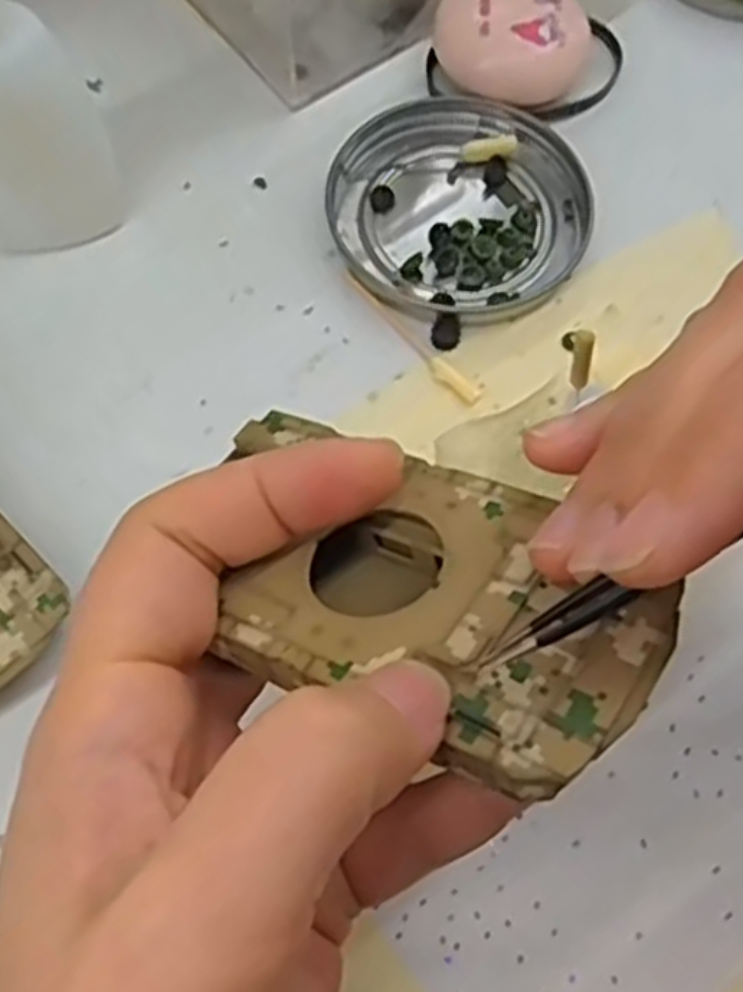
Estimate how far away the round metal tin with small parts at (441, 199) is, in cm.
30.1
